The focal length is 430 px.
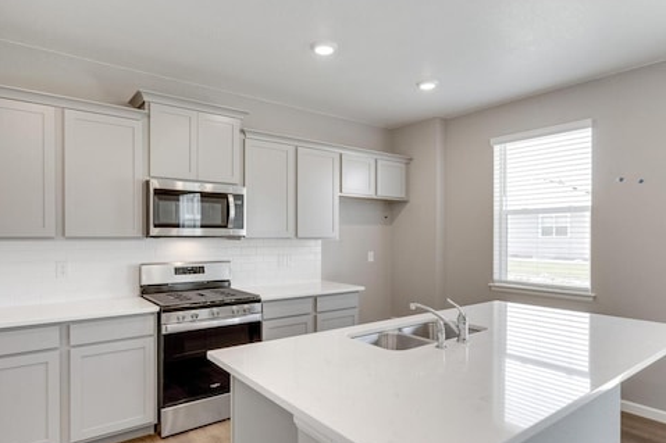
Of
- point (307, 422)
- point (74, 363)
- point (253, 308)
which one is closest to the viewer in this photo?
point (307, 422)

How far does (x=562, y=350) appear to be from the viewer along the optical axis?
1803 mm

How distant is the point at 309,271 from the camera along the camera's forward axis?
4.40 metres

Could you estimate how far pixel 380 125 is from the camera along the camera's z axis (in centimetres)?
507

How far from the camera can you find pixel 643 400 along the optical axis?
10.6ft

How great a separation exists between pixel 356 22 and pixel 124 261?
7.79 feet

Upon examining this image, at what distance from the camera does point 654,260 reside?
10.4 ft

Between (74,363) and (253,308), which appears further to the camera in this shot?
(253,308)

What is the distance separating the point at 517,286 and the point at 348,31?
2.68 meters

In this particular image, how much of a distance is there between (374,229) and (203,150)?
233 centimetres

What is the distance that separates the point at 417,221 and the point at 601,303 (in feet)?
6.39

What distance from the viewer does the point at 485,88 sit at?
378 centimetres

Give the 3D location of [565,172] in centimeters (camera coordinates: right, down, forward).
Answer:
(200, -41, 374)

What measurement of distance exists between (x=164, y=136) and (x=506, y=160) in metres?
3.06

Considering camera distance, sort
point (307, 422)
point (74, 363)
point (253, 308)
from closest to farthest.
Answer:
point (307, 422)
point (74, 363)
point (253, 308)

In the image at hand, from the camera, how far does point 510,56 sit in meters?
3.13

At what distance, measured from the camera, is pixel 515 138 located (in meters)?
4.05

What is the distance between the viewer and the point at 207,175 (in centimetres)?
338

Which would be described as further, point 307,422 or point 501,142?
point 501,142

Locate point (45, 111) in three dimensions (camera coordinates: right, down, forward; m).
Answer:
(-1.80, -0.68, 2.75)

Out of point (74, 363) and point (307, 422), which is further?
point (74, 363)

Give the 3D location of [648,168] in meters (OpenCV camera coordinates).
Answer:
(2.34, -0.39, 3.23)

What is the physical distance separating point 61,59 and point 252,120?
1528mm
